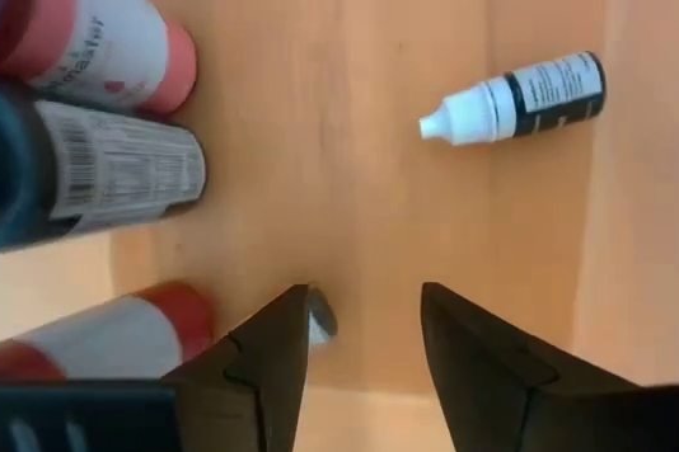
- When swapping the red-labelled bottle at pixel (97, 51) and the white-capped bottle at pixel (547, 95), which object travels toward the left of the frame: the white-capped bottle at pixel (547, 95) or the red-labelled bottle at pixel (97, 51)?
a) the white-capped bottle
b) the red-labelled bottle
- a
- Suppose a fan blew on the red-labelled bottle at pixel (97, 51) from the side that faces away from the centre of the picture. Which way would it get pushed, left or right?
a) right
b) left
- a
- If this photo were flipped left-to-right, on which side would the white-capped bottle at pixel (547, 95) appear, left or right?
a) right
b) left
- b
